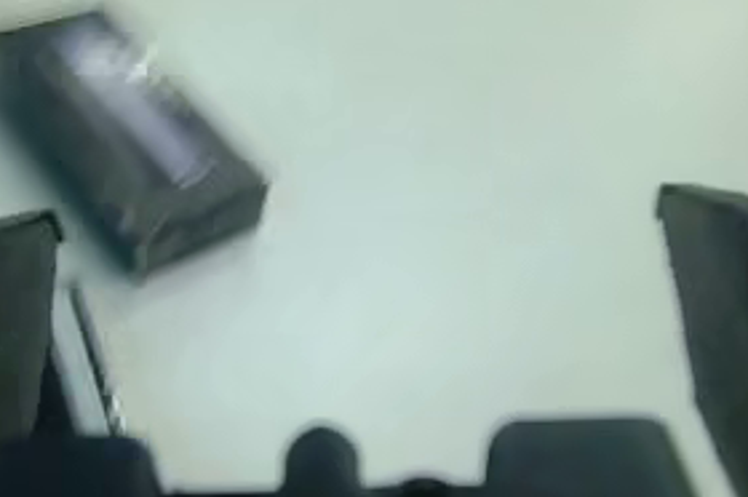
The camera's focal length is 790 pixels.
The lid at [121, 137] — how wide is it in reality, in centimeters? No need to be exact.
6

